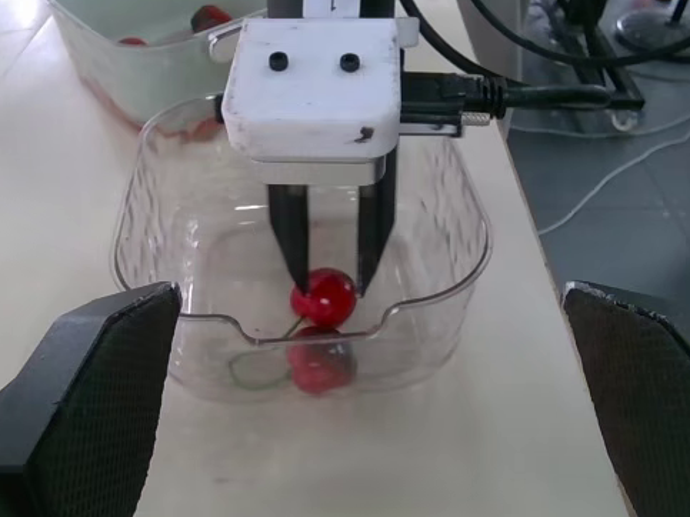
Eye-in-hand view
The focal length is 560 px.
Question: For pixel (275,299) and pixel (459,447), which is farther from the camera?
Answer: pixel (275,299)

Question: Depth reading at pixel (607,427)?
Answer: 8.8 cm

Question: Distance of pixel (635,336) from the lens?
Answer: 8.1 cm

